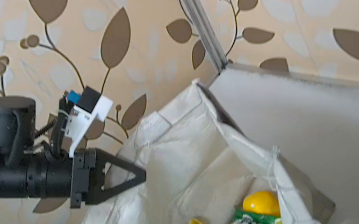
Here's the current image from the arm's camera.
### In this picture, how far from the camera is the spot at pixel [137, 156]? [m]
Looks like 0.465 metres.

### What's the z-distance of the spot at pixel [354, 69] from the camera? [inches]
Estimated at 28.6 inches.

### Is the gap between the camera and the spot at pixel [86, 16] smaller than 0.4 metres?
no

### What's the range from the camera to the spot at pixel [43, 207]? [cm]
Its depth is about 78.8 centimetres.

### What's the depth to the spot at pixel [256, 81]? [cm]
I'd say 87.9 centimetres.

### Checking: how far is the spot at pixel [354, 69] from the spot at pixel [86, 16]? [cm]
roughly 62.9 centimetres

